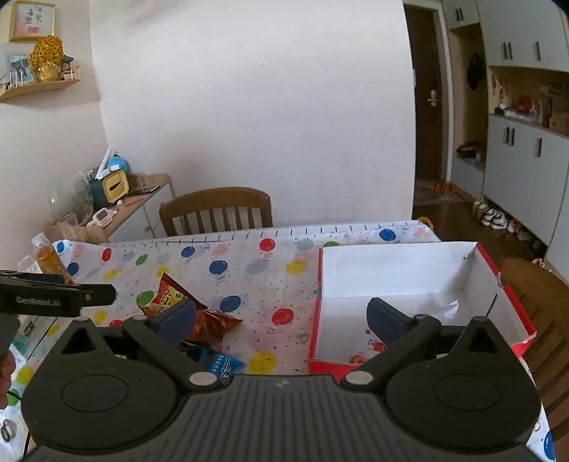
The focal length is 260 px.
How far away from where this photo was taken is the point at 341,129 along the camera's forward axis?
3.801 feet

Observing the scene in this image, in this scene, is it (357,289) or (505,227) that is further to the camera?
(505,227)

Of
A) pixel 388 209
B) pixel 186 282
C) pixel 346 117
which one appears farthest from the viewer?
pixel 388 209

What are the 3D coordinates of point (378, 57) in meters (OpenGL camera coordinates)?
(0.449, 0.832, -0.968)

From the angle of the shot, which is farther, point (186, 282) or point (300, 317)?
point (186, 282)

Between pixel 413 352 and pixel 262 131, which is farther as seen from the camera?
pixel 262 131

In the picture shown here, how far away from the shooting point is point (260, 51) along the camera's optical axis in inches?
39.04

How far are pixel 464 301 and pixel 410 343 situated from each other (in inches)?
16.97

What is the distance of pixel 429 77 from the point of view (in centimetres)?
219.7

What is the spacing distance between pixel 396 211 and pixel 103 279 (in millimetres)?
1366

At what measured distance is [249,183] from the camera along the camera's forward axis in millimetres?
1312

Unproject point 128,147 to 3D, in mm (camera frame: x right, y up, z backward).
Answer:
(-832, 489, -1215)

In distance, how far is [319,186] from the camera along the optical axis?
1.308 m

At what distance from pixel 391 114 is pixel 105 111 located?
1.496m

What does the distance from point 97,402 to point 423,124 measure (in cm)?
318.6

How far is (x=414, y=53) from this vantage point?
208.7 cm

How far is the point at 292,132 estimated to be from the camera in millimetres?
1178

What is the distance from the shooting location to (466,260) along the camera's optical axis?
0.374m

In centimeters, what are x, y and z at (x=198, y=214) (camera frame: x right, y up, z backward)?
(-33.0, 9.1, -102.1)

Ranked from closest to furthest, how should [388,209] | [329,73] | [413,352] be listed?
[413,352] < [329,73] < [388,209]

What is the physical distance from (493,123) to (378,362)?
2.606 metres

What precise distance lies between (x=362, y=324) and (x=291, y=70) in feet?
3.616

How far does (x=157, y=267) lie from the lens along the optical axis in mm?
612
